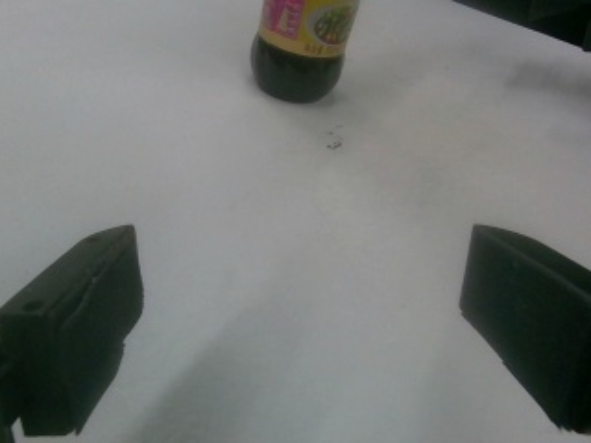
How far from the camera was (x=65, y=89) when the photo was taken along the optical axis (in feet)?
0.774

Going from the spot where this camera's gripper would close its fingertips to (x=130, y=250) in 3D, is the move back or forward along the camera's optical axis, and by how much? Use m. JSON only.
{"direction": "back", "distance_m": 0.030}

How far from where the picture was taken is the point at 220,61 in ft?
0.994

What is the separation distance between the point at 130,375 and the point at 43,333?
0.085 meters

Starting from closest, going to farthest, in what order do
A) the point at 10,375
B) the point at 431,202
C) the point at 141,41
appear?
the point at 10,375, the point at 431,202, the point at 141,41

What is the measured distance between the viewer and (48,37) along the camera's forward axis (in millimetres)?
273

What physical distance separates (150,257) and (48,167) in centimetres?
7.7

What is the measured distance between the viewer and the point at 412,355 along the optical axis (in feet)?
0.546

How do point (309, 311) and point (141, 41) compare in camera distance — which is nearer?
point (309, 311)

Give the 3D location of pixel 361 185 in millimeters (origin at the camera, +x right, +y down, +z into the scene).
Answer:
(37, -21, 235)

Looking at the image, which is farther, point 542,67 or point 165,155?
point 542,67

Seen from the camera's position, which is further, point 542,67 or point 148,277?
point 542,67

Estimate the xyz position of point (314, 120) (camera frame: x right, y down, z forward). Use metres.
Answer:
(0.013, -0.068, 0.273)

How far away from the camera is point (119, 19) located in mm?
316

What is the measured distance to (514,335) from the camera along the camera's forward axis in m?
0.082

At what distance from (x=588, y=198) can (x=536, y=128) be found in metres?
0.084

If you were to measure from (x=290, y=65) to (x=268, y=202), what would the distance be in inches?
4.07

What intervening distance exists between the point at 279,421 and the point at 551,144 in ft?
1.003

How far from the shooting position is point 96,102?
0.234 m

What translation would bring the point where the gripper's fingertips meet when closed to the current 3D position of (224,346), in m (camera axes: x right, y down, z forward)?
(-0.027, 0.039, 0.035)

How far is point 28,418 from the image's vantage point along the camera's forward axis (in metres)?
0.061

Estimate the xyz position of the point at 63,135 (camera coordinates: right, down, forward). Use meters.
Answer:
(-0.126, -0.047, 0.207)

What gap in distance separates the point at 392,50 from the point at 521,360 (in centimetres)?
36.7

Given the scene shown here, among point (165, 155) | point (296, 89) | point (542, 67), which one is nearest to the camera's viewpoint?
point (165, 155)

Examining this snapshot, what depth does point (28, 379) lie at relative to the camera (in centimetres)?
6.0

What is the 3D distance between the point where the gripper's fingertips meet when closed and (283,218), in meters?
0.089

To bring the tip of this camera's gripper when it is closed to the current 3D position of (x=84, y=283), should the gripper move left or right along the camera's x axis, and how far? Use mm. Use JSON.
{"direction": "left", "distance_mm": 37}
